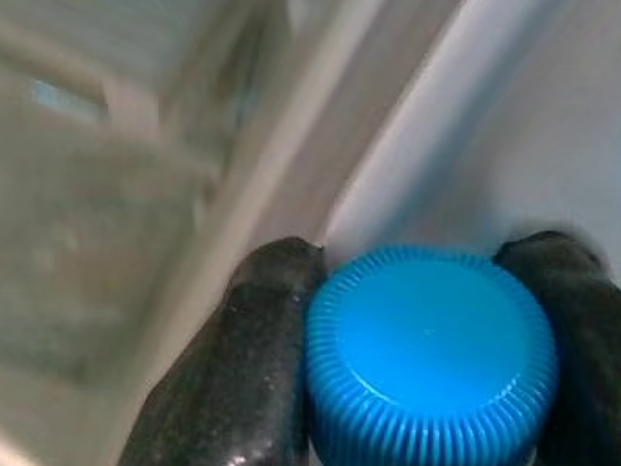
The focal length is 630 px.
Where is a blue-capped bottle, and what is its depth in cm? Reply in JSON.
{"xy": [432, 372], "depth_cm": 6.7}
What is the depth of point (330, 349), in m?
0.068
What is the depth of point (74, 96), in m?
0.319
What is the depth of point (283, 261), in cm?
8.0
